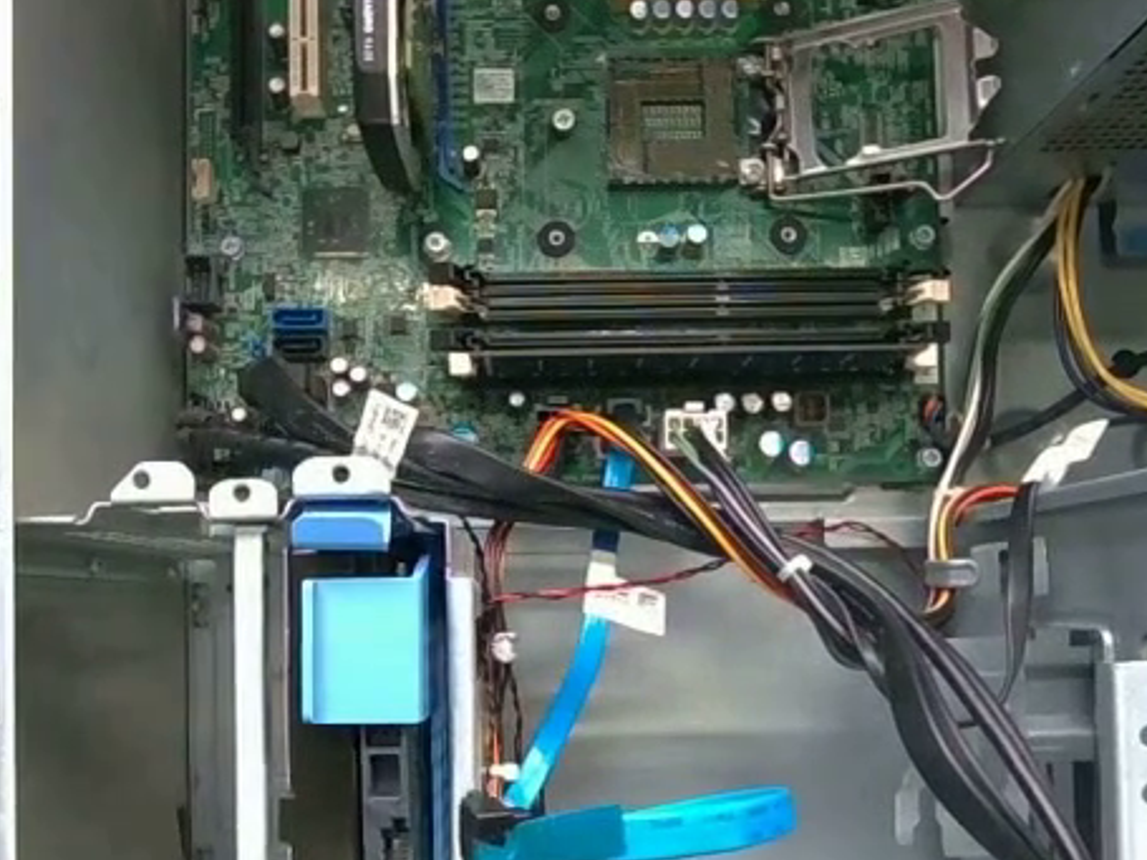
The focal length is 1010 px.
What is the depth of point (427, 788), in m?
0.19
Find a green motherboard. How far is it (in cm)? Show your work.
Location: (581, 114)
Endpoints: (190, 224), (941, 224)
Apparent size = 941 - 190 = 751 px
Actual size ≈ 24.3 cm
Depth = focal length × actual size / apparent size = 1010 × 24.3 / 751 = 32.7 cm
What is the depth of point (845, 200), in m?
0.32
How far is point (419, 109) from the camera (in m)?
0.28
